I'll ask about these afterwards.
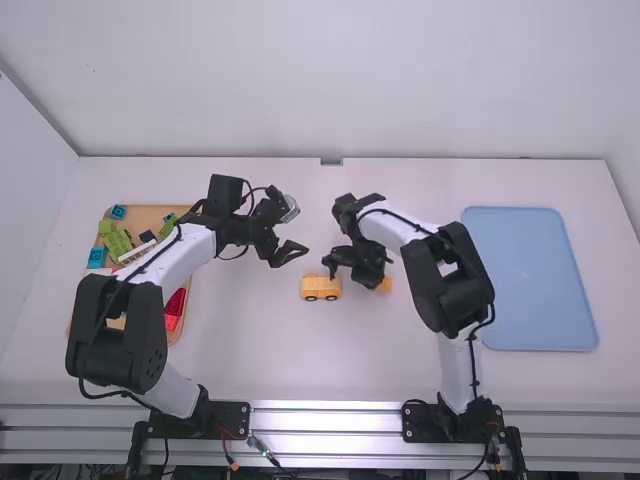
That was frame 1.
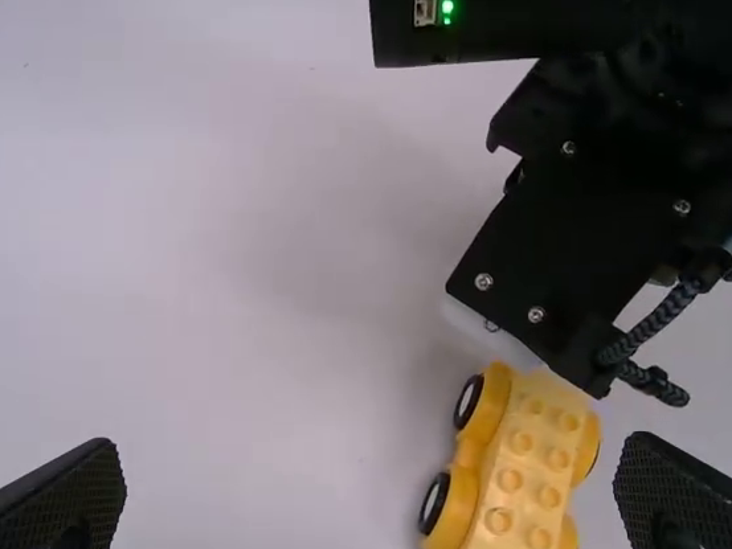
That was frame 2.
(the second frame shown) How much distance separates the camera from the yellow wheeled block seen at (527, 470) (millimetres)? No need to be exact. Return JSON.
{"value_mm": 207}
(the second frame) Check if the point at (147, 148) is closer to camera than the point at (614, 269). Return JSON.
{"value": false}
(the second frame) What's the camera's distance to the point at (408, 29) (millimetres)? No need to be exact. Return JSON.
{"value_mm": 109}
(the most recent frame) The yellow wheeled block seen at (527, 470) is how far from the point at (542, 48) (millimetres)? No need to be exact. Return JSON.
{"value_mm": 160}
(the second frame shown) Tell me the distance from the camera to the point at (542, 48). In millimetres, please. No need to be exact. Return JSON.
{"value_mm": 117}
